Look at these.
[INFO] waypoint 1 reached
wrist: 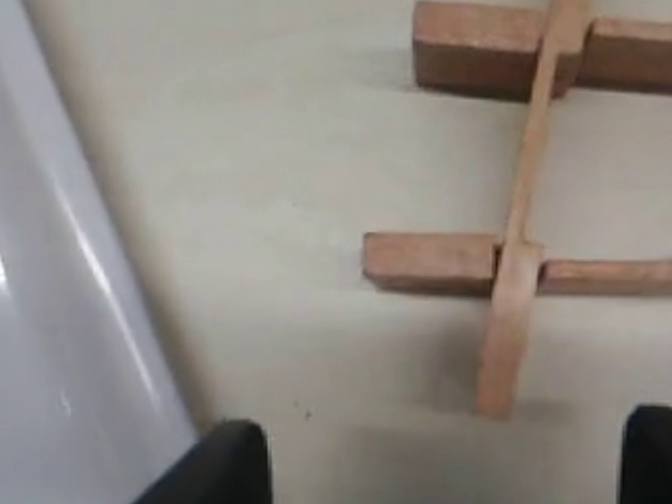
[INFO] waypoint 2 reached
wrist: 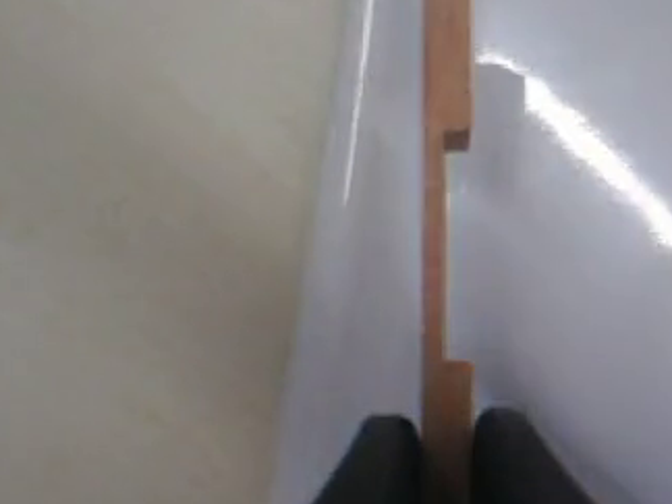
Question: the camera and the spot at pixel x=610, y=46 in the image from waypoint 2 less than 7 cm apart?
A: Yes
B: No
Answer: B: No

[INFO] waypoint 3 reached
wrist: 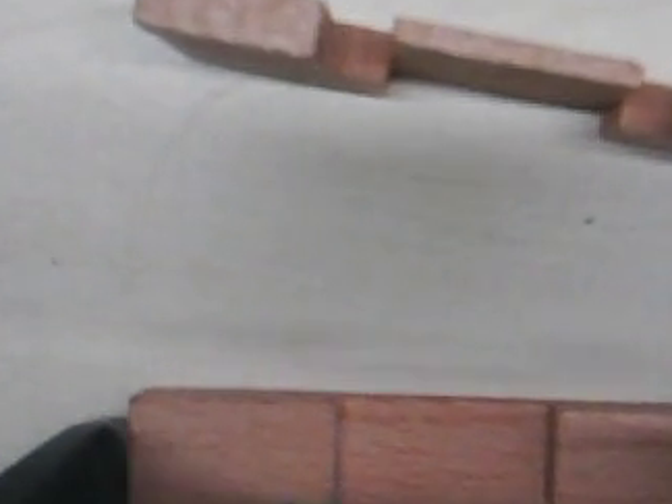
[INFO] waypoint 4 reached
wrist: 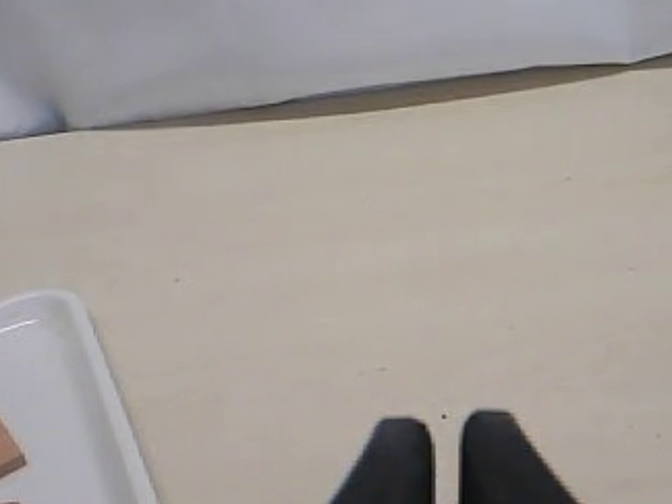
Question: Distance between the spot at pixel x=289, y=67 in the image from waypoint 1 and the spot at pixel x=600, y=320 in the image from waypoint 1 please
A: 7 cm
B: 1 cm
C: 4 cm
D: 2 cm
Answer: A: 7 cm

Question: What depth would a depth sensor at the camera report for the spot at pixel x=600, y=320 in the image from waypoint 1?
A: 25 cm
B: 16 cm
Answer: B: 16 cm

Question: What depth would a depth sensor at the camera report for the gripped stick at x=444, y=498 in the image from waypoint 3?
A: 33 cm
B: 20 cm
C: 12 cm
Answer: C: 12 cm

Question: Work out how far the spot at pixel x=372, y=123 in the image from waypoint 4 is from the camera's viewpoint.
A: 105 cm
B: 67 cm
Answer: B: 67 cm

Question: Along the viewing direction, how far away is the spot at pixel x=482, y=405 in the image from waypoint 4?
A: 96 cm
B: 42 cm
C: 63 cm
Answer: B: 42 cm

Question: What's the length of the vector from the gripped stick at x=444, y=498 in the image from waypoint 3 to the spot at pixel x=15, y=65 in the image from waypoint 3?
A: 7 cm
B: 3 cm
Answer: A: 7 cm

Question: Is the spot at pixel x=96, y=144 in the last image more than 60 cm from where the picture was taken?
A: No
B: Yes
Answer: B: Yes

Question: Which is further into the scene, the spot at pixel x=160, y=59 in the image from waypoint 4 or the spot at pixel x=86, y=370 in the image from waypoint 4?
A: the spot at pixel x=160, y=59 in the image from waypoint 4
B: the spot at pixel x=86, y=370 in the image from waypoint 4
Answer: A: the spot at pixel x=160, y=59 in the image from waypoint 4

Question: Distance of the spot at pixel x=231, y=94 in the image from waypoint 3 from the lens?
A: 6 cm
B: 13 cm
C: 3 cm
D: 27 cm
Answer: B: 13 cm

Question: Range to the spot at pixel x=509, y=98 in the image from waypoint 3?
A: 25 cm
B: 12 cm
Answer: B: 12 cm

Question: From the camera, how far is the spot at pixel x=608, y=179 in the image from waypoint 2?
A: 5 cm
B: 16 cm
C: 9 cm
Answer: B: 16 cm

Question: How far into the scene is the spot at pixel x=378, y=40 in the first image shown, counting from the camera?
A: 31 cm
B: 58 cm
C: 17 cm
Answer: C: 17 cm

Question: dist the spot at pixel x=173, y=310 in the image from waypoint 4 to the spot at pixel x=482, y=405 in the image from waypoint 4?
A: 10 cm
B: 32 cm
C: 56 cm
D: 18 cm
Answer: D: 18 cm

